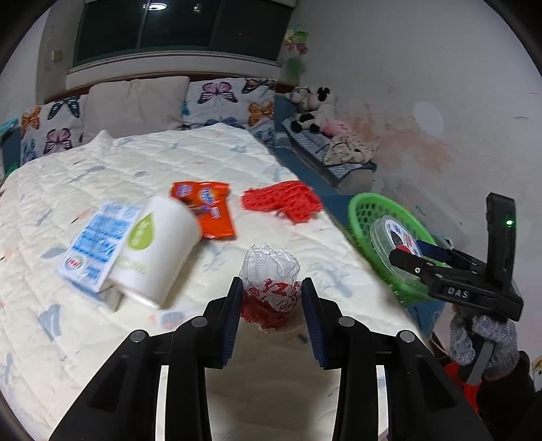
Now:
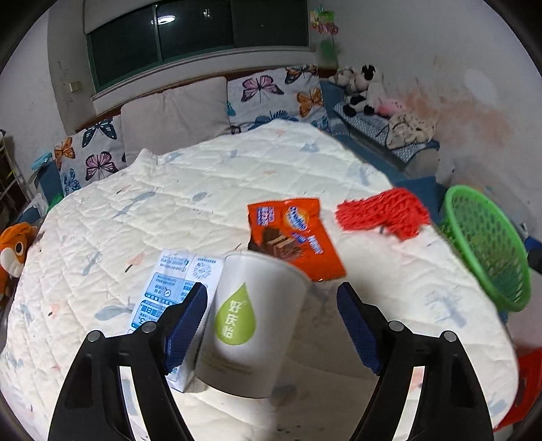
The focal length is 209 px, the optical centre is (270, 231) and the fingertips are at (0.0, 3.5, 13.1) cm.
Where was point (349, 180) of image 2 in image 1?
[262, 176]
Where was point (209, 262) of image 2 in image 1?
[135, 209]
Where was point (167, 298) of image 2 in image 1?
[101, 230]
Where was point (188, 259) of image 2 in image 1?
[121, 206]
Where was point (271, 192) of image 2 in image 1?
[195, 177]
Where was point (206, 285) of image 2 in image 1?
[129, 223]
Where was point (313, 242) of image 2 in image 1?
[215, 211]
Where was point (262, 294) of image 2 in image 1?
[162, 221]
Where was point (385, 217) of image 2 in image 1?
[277, 201]
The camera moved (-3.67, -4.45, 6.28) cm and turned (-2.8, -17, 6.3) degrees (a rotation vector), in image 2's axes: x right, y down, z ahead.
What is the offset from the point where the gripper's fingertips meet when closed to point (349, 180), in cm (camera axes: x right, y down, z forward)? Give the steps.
Same point in image 1: (262, 176)
Lens distortion: too large to triangulate
Depth ≈ 29.5 cm
Right of the camera ≈ 11.9 cm
Down from the camera ≈ -7.6 cm
From the fingertips = (right, down, depth) − fingertips = (11.9, -7.6, 29.5) − (0.0, 3.5, 13.1) = (11.9, -11.1, 16.4) cm
Between the fingers? no
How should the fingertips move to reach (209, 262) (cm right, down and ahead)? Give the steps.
Same point in image 1: (135, 209)
Lens distortion: large, but it mostly cancels out here
Without the rotation = (135, 209) rotated by (2.8, 17, -6.3) degrees = (208, 212)
Parallax in y = 212 − 262 = -50 px
Pixels from centre = 212 − 231 = -19 px
Depth = (focal length × move down − pixels from centre × move ahead) / parallax = (209 × (-4.45) − (-19) × 6.28) / (-50) = (-930.05 − (-119.32)) / (-50) = -810.73 / (-50) = 16.2 cm
Right of the camera ≈ -4.9 cm
Down from the camera ≈ 2.5 cm
From the fingertips = (right, down, depth) − fingertips = (-4.9, 2.5, 16.2) − (0.0, 3.5, 13.1) = (-4.9, -1.0, 3.1) cm
Between the fingers? no
